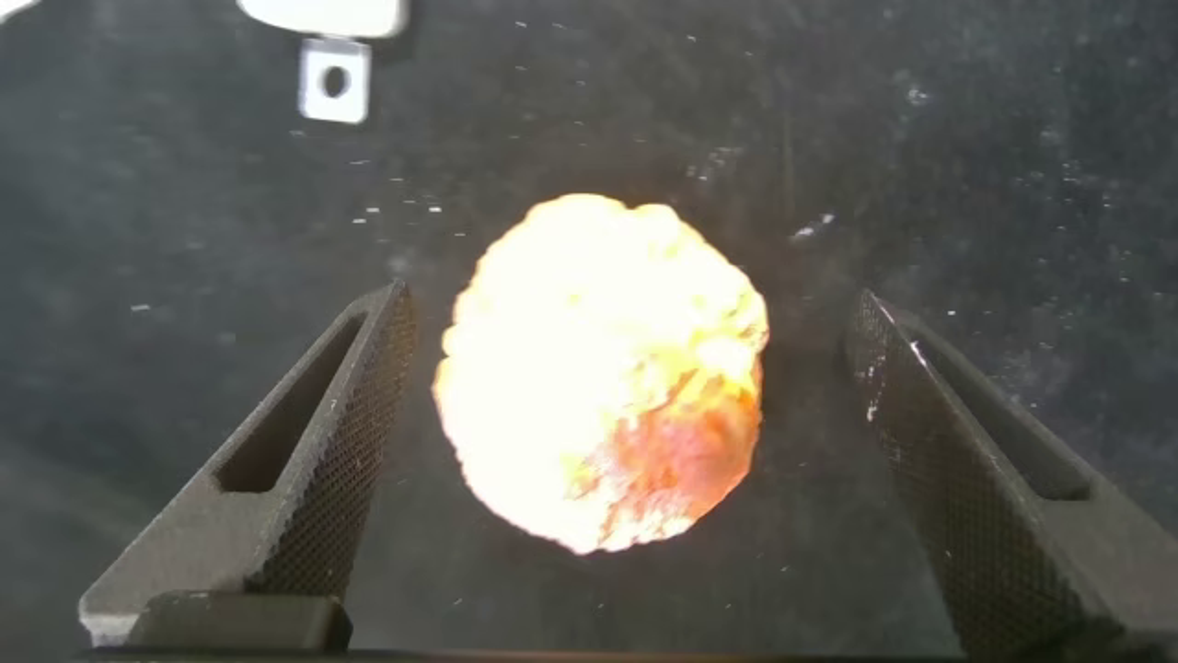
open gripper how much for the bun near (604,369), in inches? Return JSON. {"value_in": 2.7}
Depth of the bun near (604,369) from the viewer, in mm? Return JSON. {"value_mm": 111}
